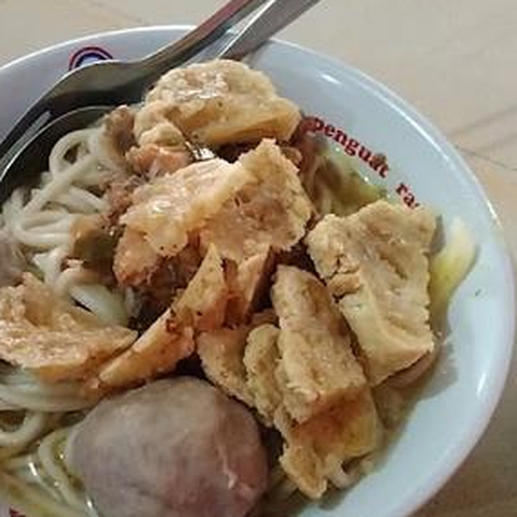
[request] Which lies at the greater depth: the meatball located at (171, 463) or the metal spoon located at (271, 13)? Use a full sentence.
[reply] As for the meatball located at (171, 463) and the metal spoon located at (271, 13), the farther away is the metal spoon.
[request] Which lies at the greater depth: the point at (307, 401) or the metal fork located at (207, 31)? Use a full sentence.
[reply] As for the point at (307, 401) and the metal fork located at (207, 31), the farther away is the metal fork located at (207, 31).
[request] From the camera, how far is the fried tofu located at (380, 282)? Use a full sentence.
[reply] The fried tofu located at (380, 282) lies at roughly 0.447 m from the camera.
[request] Estimate how far from the lens the point at (492, 468) is. Use a full sentence.
[reply] The point at (492, 468) has a depth from the camera of 0.460 m.
